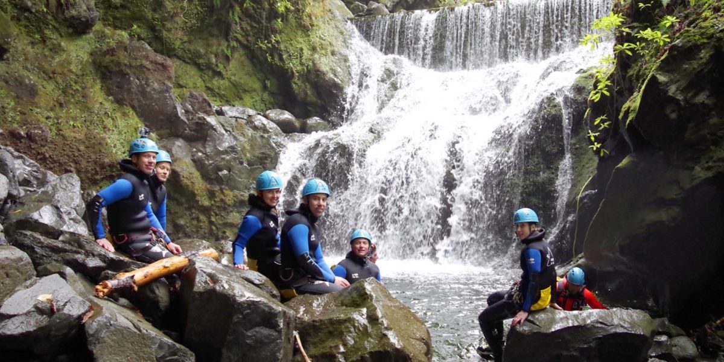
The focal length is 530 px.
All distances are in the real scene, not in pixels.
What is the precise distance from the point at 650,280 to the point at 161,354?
628 cm

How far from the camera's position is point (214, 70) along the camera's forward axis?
50.4 ft

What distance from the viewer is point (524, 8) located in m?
18.4

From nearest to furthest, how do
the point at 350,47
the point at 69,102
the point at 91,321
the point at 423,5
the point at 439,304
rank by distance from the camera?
the point at 91,321 < the point at 439,304 < the point at 69,102 < the point at 350,47 < the point at 423,5

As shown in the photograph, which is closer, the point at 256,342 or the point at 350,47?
the point at 256,342

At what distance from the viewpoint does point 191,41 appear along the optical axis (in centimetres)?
1502

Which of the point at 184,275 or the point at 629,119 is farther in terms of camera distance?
the point at 629,119

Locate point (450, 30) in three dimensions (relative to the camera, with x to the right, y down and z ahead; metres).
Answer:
(3.22, -5.48, 19.38)

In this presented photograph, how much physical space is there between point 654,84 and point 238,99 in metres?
11.8

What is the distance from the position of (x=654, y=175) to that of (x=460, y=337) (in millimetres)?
3175

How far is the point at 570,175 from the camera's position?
39.1ft

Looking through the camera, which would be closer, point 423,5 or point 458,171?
point 458,171

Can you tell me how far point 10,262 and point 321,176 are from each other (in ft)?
34.9

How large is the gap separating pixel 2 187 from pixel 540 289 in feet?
22.1

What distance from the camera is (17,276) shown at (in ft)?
12.6

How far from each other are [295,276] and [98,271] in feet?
5.74

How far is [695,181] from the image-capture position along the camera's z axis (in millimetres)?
6051

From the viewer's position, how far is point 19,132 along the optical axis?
10398 mm

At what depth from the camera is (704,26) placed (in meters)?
6.16

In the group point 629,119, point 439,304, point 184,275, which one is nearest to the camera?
point 184,275

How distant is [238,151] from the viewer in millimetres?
13203

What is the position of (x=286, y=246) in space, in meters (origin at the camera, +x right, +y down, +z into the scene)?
(-0.73, 0.64, 5.18)

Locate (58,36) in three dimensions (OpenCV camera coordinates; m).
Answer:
(-6.82, -3.25, 11.98)
